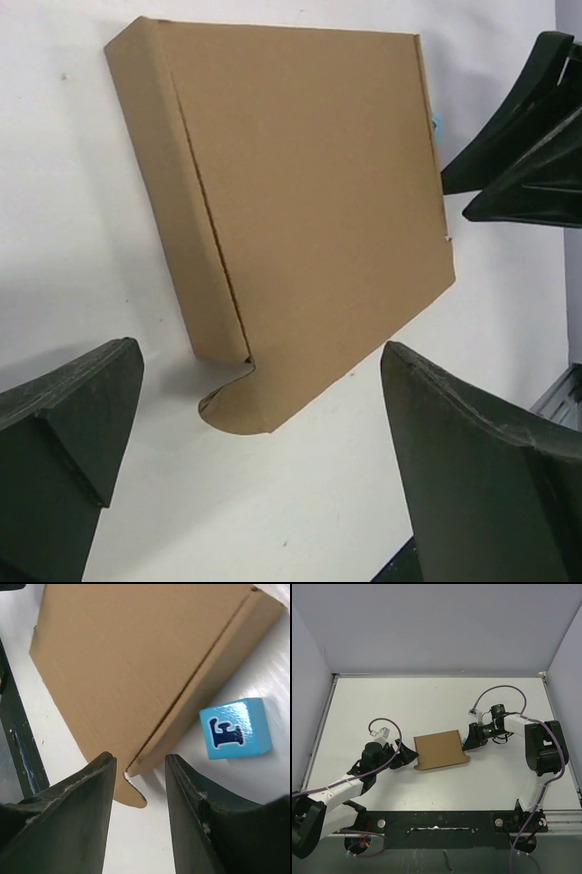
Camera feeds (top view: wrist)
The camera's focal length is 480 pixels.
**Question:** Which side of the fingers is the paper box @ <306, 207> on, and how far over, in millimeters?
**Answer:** right: 18

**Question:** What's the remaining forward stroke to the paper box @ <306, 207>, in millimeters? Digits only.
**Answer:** 87

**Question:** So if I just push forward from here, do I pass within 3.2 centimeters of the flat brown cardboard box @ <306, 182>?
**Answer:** Yes

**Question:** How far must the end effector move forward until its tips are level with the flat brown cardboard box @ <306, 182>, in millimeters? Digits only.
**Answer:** 96

